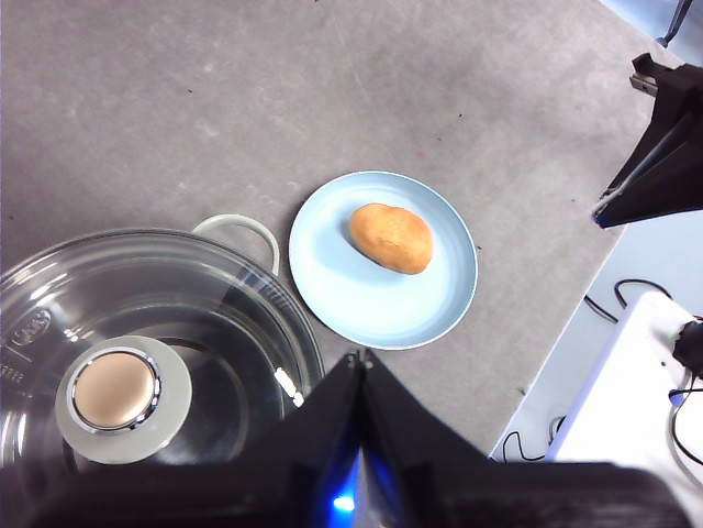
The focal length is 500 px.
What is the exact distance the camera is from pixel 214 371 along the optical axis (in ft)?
1.26

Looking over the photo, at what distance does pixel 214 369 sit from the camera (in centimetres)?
38.5

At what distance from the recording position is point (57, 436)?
1.107ft

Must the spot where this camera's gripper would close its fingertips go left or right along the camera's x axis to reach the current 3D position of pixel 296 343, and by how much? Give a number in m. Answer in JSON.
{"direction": "left", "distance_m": 0.046}

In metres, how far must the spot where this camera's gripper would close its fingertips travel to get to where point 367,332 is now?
0.37

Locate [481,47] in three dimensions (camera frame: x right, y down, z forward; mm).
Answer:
(166, -295, 683)

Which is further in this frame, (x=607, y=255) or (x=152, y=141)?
(x=607, y=255)

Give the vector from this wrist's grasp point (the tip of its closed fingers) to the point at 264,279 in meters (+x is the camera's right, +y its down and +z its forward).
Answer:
(-0.069, -0.016, 0.227)

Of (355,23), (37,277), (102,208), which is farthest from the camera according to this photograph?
(355,23)

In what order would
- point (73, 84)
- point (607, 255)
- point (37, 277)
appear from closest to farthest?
point (37, 277), point (73, 84), point (607, 255)

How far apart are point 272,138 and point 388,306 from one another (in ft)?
0.76

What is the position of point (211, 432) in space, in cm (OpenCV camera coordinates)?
(-10.8, 12.2, 36.4)

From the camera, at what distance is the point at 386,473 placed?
0.09 m

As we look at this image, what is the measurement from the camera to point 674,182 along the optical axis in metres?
0.28

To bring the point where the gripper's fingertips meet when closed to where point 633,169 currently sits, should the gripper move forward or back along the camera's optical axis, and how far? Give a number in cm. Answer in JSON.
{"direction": "forward", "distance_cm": 17.1}

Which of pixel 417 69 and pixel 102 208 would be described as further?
pixel 417 69

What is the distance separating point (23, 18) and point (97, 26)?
3.10 inches

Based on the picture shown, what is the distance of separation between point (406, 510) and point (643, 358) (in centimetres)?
58.3

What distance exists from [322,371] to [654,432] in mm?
391

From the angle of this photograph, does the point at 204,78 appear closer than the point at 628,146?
Yes

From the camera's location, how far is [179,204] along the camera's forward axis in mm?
513

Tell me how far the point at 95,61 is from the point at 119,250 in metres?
0.33

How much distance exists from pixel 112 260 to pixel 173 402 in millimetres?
130

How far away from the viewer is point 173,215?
19.95 inches

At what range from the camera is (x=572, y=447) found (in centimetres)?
51.0

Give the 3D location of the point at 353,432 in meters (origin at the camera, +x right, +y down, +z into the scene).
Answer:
(-0.001, 0.037, 0.109)

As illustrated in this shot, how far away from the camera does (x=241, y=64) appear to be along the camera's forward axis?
23.37 inches
